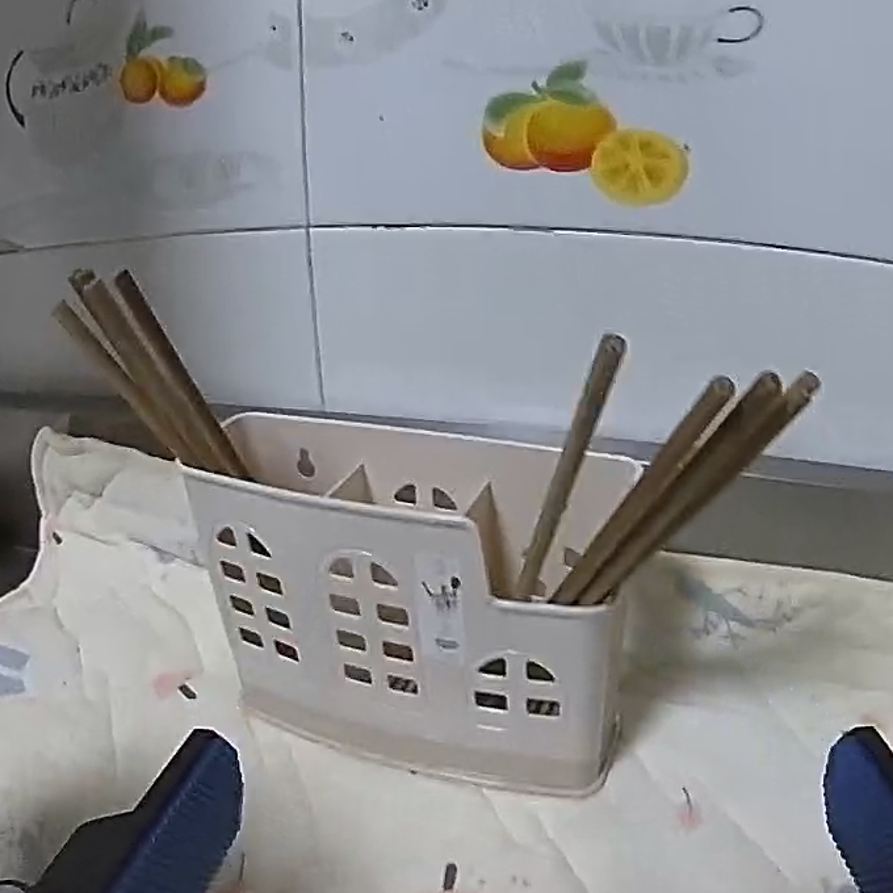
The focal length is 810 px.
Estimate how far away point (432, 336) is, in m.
0.420
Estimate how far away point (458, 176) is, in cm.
37.5
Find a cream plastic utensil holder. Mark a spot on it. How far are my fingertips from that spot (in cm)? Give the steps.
Where the fingertips would meet: pixel (533, 744), depth ≈ 12.9 cm
Cream plastic utensil holder: pixel (372, 637), depth ≈ 33.3 cm
Forward = object depth − fingertip depth = 33.3 − 12.9 = 20.4 cm
Right of the fingertips ≈ -6.6 cm
Down from the fingertips ≈ 1.2 cm
Straight-line distance = √(forward² + right² + down²) = √(20.4² + (-6.6)² + 1.2²) = 21.5 cm
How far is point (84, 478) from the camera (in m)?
0.464
